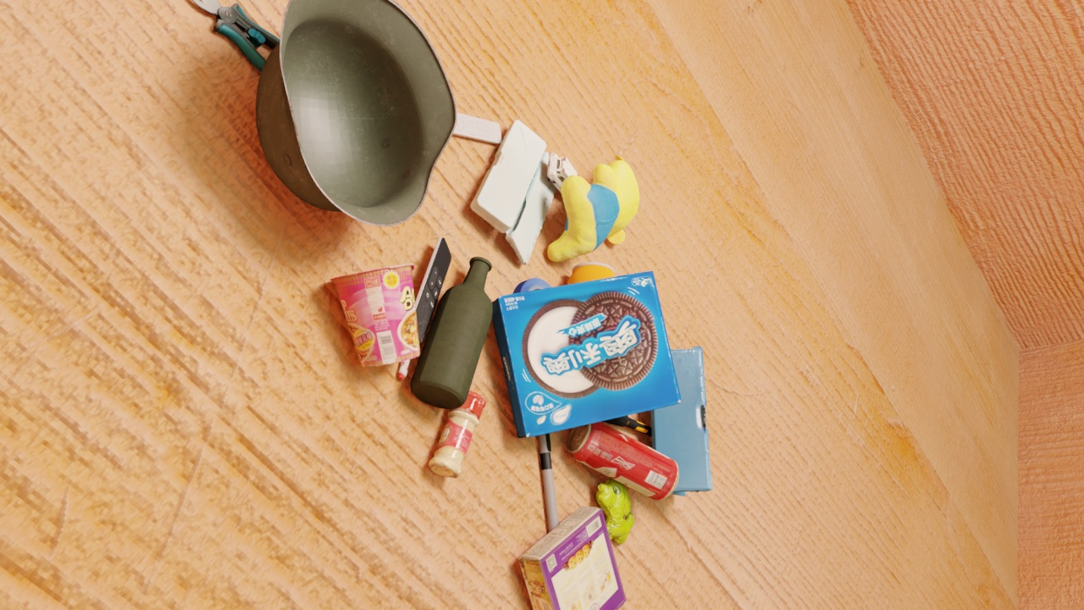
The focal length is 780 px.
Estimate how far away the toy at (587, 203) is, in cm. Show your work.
Edges: (621, 157), (549, 260)
True span across the line of sight ≈ 20.0 cm
Apparent span = sqrt((621 - 549)^2 + (260 - 157)^2) = 126 px
Depth = focal length * true span / apparent span = 780 * 20.0 / 126 = 123.8 cm
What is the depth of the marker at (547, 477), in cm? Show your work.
Edges: (542, 434), (552, 529)
True span across the line of sight ≈ 13.3 cm
Apparent span = sqrt((552 - 542)^2 + (529 - 434)^2) = 96 px
Depth = focal length * true span / apparent span = 780 * 13.3 / 96 = 108.1 cm
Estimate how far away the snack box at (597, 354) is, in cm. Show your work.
Edges: (504, 369), (667, 333)
True span across the line of sight ≈ 23.5 cm
Apparent span = sqrt((667 - 504)^2 + (369 - 333)^2) = 167 px
Depth = focal length * true span / apparent span = 780 * 23.5 / 167 = 109.8 cm
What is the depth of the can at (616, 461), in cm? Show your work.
Edges: (570, 430), (676, 485)
True span across the line of sight ≈ 17.6 cm
Apparent span = sqrt((676 - 570)^2 + (485 - 430)^2) = 119 px
Depth = focal length * true span / apparent span = 780 * 17.6 / 119 = 115.4 cm
